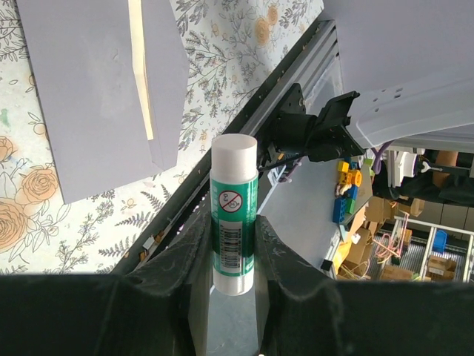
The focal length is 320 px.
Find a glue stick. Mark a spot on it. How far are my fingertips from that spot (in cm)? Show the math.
Where the fingertips would meet: at (232, 221), depth ≈ 14.9 cm
Glue stick: at (234, 146), depth ≈ 11.8 cm
Forward = object depth − fingertip depth = 11.8 − 14.9 = -3.1 cm
Right of the fingertips ≈ 0.1 cm
Down from the fingertips ≈ -3.2 cm
Straight-line distance = √(forward² + right² + down²) = √((-3.1)² + 0.1² + (-3.2)²) = 4.5 cm
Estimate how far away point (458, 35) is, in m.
0.58
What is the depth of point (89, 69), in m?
0.27
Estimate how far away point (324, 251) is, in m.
0.85
